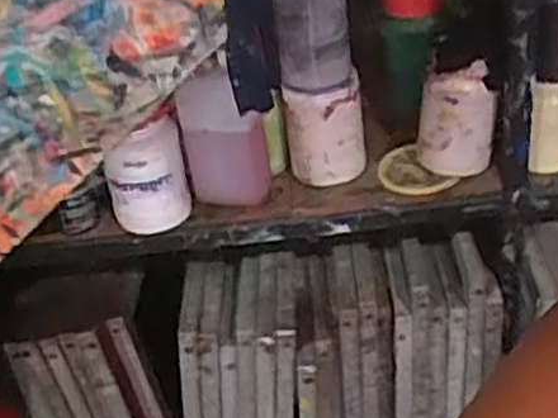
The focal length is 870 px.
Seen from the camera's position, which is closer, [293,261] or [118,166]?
[118,166]

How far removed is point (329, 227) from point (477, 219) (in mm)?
195

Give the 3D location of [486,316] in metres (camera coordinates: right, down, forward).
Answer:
(0.285, 0.148, 1.178)

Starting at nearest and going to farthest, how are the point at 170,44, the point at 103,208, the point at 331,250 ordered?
the point at 170,44
the point at 103,208
the point at 331,250

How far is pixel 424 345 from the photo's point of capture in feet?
3.992

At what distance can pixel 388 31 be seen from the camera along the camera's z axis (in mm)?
1096

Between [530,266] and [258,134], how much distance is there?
41.6cm

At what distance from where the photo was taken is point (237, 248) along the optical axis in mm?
1173

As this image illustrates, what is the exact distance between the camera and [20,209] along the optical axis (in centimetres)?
88.0

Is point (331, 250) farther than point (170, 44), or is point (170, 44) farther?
point (331, 250)

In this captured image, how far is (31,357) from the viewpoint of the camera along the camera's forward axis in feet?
3.834

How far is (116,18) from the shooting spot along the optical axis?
0.744m

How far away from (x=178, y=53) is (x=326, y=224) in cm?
42.3

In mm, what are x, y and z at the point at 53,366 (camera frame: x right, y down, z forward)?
(-294, 207, 1155)

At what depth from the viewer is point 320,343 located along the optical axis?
1.143 m

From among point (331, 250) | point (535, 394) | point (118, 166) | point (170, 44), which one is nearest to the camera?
point (535, 394)

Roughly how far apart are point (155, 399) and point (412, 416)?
0.382 metres

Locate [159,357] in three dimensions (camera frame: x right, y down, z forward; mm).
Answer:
(-165, 206, 1212)

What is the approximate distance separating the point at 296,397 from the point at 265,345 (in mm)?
97

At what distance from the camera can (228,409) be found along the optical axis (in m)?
1.221

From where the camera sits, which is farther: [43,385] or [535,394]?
[43,385]

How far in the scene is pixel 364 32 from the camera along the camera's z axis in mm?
1059

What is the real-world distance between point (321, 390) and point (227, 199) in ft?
0.930
